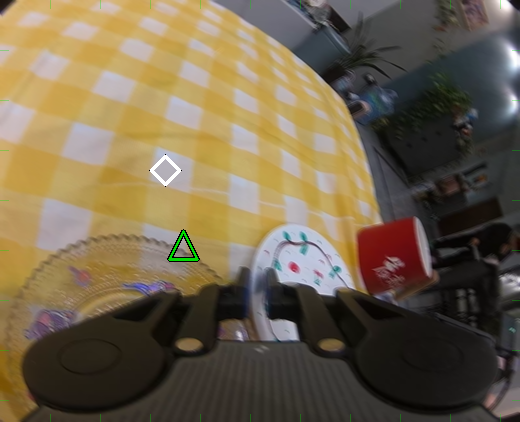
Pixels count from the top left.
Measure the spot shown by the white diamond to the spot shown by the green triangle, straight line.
5.3 cm.
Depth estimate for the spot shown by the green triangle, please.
14.9 cm.
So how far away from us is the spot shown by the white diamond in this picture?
15.6 cm.
